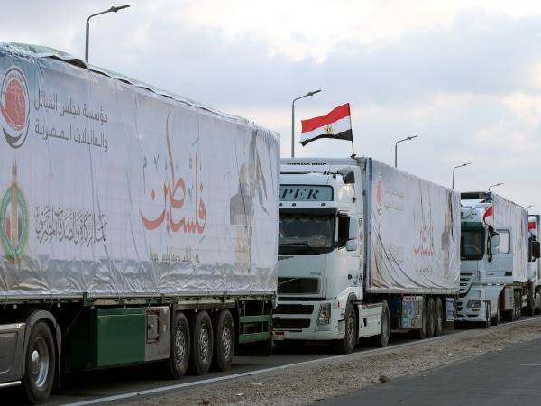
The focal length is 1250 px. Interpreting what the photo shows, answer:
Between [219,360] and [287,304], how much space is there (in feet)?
15.5

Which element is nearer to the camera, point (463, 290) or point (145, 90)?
point (145, 90)

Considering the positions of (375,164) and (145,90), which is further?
(375,164)

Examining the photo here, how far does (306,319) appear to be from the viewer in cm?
2351

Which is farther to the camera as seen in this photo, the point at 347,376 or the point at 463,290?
the point at 463,290

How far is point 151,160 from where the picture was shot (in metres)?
16.5

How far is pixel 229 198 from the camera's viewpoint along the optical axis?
19231 millimetres

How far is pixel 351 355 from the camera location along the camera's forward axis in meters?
23.6

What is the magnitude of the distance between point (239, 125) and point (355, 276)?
6022 millimetres

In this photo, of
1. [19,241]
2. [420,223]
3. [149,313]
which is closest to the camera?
[19,241]

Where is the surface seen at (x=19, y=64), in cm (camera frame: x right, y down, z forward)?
(-266, -147, 1322)

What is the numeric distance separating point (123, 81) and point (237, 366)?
6457mm

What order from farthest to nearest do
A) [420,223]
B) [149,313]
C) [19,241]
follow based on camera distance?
[420,223] → [149,313] → [19,241]

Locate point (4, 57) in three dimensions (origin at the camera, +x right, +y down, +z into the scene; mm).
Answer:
(-2753, -1505, 12911)

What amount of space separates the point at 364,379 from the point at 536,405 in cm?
373

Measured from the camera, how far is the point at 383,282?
2662 cm

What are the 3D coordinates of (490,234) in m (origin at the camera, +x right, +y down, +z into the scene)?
(6.85, 0.97, 38.59)

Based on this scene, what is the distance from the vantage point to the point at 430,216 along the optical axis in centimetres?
3197

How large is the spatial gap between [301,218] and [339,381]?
7169mm

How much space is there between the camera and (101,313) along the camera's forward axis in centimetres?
1505

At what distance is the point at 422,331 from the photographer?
30.4 m

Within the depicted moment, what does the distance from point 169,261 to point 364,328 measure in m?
9.18

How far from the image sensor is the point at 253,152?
20460mm
